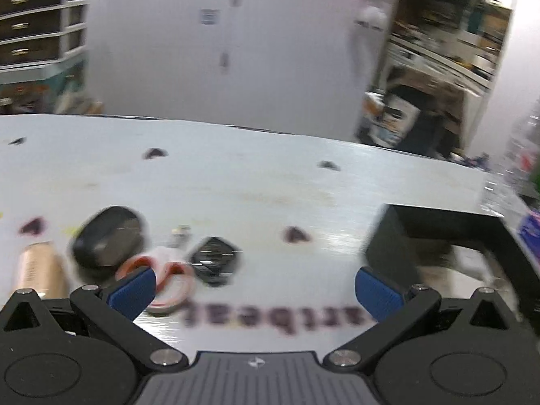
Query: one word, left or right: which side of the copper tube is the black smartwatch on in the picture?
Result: right
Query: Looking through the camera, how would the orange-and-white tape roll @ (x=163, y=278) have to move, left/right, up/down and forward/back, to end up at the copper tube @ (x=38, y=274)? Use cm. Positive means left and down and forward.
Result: 8.7, -0.9, -5.7
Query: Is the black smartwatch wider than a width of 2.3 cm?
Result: Yes.
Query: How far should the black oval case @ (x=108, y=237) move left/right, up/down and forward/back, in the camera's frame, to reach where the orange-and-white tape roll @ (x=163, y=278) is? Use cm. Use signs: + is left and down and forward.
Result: -4.7, 3.3, 0.6
